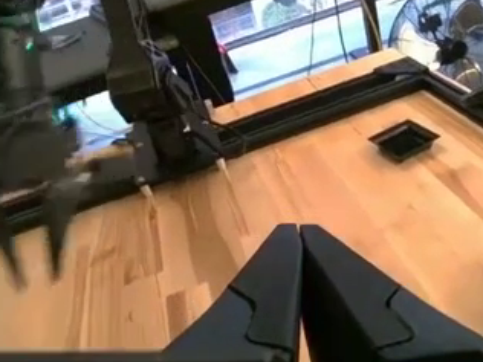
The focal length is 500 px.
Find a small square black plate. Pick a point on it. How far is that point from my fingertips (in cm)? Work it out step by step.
Where the fingertips would meet: at (305, 243), depth ≈ 10.9 cm
Small square black plate: at (405, 139), depth ≈ 60.1 cm
Forward = object depth − fingertip depth = 60.1 − 10.9 = 49.2 cm
Right of the fingertips ≈ 17.0 cm
Down from the fingertips ≈ -4.1 cm
Total distance = √(forward² + right² + down²) = √(49.2² + 17.0² + (-4.1)²) = 52.2 cm
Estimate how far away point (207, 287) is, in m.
0.487
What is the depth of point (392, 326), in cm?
6.2
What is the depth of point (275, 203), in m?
0.576
